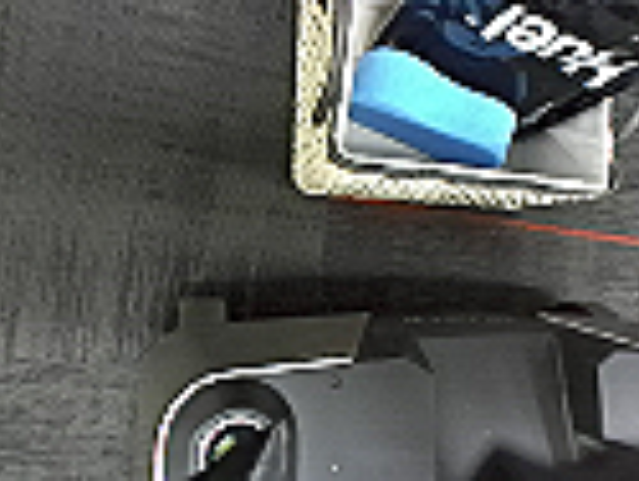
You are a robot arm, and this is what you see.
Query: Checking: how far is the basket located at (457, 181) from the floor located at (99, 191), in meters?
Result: Somewhere around 0.431 meters.
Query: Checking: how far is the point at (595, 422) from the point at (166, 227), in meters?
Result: Somewhere around 0.544 meters.
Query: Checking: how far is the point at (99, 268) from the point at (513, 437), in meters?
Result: Somewhere around 0.513 meters.
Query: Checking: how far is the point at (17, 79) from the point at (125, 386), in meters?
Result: Somewhere around 0.385 meters.
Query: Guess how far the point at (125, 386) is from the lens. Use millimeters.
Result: 580 millimeters.
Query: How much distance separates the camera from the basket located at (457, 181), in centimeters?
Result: About 53.0 centimeters.
